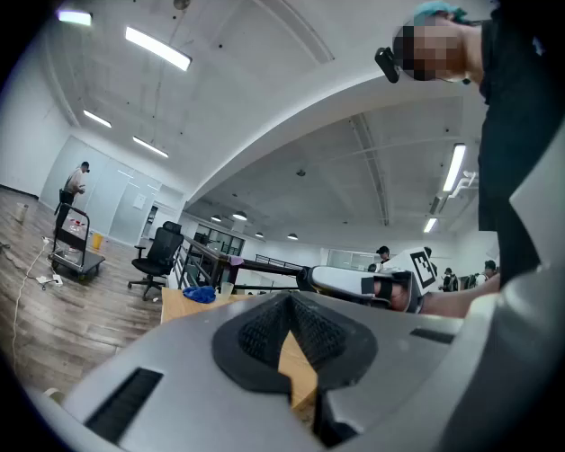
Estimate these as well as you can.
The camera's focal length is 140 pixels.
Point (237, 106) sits 2.12 meters from the camera.
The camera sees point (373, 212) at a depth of 4.05 meters.
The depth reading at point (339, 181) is 3.19 meters.
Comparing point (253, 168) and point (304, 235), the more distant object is point (304, 235).
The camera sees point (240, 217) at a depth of 4.60 meters.
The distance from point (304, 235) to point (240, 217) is 2.83 meters.
